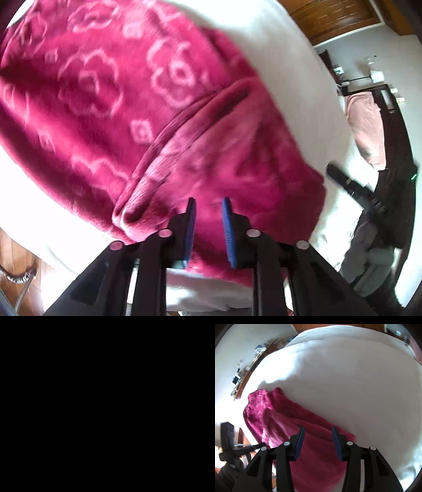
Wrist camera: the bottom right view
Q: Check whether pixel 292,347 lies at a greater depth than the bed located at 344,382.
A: Yes.
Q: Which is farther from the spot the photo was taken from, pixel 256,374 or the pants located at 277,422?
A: Pixel 256,374.
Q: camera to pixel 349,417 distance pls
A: About 18.1 centimetres.
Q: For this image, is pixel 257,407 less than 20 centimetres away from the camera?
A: No.
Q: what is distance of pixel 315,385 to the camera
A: About 23.5 centimetres.
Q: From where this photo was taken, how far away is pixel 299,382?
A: About 26.4 centimetres.
